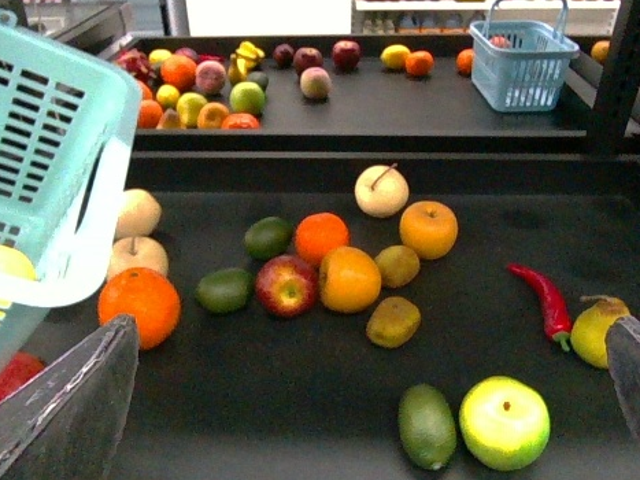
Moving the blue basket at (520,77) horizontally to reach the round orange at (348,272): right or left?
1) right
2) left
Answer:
2
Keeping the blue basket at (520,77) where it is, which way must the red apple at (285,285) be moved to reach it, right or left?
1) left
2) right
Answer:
2
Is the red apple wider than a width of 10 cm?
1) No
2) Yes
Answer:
1
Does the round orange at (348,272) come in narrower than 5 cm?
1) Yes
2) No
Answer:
2
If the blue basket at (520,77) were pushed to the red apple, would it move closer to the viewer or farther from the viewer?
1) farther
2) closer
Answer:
2
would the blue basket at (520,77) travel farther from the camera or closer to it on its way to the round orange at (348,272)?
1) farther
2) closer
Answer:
2
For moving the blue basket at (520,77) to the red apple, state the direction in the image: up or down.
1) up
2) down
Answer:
2
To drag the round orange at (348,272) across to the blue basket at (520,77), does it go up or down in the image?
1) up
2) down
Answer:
1
